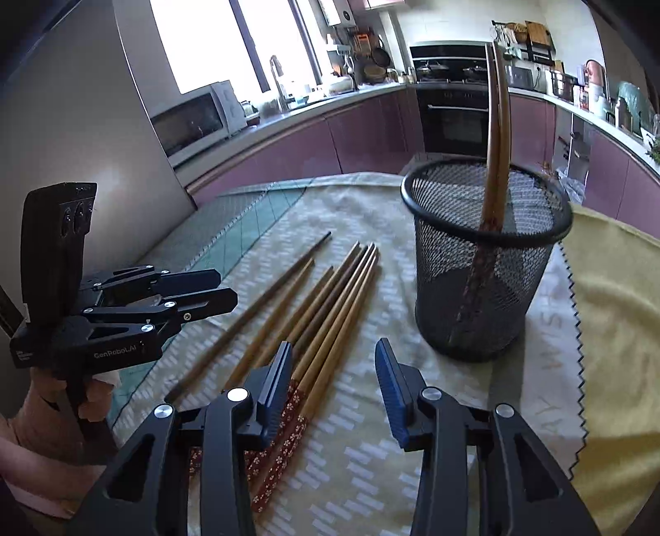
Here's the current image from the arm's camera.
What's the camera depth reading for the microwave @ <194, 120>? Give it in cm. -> The z-distance from the camera to the microwave @ <194, 120> is 65.6 centimetres.
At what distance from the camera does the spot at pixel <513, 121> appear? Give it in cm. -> The range from the camera to the spot at pixel <513, 121> is 135.2 centimetres.
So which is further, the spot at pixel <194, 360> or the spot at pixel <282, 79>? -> Checking the spot at pixel <194, 360> against the spot at pixel <282, 79>, the farther from the camera turns out to be the spot at pixel <282, 79>.
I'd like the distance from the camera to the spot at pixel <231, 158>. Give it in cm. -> The distance between the lens and the spot at pixel <231, 158> is 64.4 centimetres.
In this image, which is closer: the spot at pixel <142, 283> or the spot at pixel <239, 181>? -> Checking the spot at pixel <142, 283> against the spot at pixel <239, 181>, the one with less depth is the spot at pixel <142, 283>.
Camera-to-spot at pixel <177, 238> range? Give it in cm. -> The depth of the spot at pixel <177, 238> is 40.7 centimetres.
